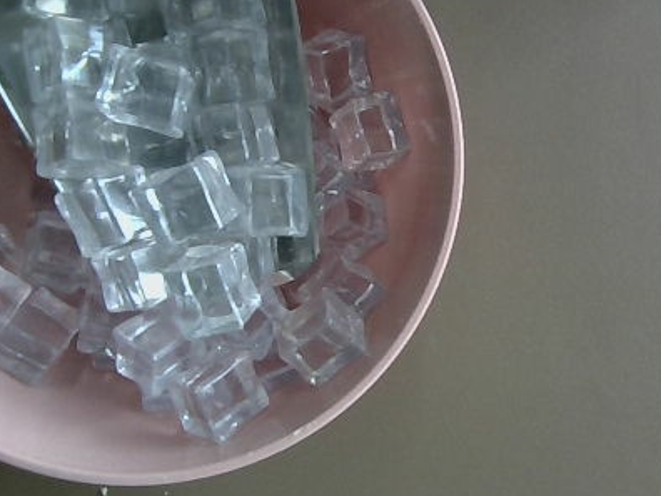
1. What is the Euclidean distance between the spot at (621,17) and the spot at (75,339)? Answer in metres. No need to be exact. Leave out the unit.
0.27
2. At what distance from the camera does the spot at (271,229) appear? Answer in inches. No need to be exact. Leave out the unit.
10
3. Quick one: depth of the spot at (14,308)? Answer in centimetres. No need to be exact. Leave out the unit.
27
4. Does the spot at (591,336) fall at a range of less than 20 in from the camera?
Yes
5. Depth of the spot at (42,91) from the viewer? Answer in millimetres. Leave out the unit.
250
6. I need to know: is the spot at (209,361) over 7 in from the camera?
Yes
